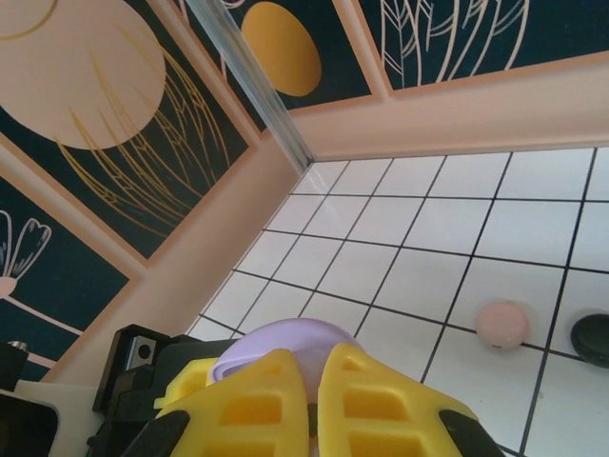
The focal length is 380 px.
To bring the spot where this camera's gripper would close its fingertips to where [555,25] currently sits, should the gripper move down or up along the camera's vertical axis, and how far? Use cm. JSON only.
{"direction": "up", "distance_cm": 28.0}

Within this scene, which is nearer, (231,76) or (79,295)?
(79,295)

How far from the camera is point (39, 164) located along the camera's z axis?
0.534 metres

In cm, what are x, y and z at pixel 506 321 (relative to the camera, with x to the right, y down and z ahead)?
(20.4, 8.9, 37.5)

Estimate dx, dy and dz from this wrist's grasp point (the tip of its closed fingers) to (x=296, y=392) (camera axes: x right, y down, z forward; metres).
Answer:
(-0.004, -0.005, -0.024)

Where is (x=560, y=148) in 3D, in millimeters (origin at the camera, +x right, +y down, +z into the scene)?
(357, -117, 517)

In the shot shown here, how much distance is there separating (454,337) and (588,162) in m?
0.294

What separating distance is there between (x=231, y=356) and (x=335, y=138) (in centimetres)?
73.7

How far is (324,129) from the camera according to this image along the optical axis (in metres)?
0.794

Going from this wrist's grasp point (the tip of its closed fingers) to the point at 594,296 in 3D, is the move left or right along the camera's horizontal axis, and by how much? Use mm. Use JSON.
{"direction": "right", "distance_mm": 285}

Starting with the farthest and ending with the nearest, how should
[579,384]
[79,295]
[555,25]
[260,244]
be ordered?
[260,244] > [79,295] > [555,25] > [579,384]

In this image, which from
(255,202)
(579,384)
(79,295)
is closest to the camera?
(579,384)

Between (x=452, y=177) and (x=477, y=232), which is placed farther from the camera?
(x=452, y=177)

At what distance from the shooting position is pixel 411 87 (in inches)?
23.89

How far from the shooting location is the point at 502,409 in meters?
0.340

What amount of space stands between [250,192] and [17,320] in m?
0.451

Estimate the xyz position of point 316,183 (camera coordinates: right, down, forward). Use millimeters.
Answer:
(25, -100, 768)

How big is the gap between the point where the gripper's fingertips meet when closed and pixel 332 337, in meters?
0.012

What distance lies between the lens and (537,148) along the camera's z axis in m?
0.538

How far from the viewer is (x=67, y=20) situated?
54.3 centimetres

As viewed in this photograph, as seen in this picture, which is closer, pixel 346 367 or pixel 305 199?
pixel 346 367

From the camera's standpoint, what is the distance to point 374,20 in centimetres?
55.5

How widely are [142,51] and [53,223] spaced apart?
1.025 feet

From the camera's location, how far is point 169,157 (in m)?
0.672

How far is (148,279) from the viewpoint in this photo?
65.9 centimetres

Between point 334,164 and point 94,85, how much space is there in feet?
1.470

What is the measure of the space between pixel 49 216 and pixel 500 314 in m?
0.608
